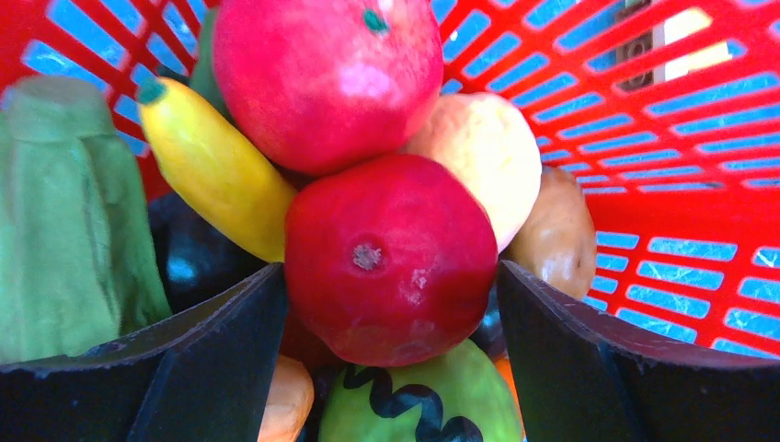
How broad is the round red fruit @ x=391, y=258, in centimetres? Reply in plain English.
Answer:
The width of the round red fruit @ x=391, y=258 is 6.7 cm.
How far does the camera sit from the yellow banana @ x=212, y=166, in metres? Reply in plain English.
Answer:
From the lens, the yellow banana @ x=212, y=166 is about 0.120 m away.
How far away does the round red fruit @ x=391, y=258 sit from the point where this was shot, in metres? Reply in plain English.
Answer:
The estimated depth of the round red fruit @ x=391, y=258 from the camera is 0.109 m.
